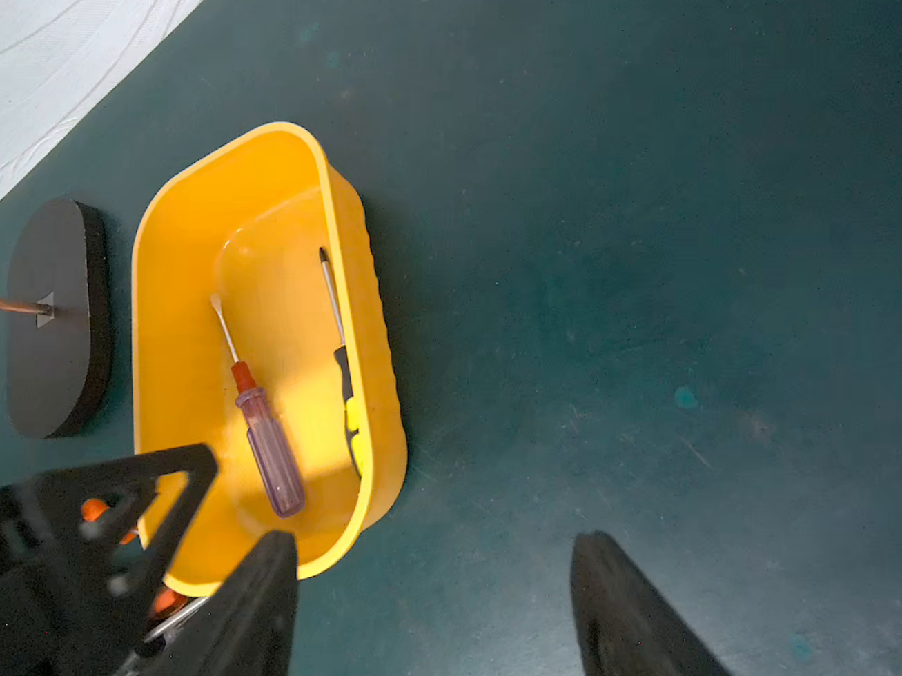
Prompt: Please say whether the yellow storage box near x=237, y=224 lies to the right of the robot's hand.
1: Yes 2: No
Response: 2

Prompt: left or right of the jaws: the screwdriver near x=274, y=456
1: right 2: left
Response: 2

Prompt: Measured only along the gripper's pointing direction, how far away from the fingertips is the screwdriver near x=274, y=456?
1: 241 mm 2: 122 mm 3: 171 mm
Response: 3

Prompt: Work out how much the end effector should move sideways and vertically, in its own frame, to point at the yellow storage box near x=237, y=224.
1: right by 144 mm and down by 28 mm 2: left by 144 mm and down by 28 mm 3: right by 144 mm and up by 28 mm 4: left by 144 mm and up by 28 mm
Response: 2

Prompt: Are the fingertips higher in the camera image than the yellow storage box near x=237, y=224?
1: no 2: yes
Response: 1

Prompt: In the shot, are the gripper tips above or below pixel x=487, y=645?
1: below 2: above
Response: 2

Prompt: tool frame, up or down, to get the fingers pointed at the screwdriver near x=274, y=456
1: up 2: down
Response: 2

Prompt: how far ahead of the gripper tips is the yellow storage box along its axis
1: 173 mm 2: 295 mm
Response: 2

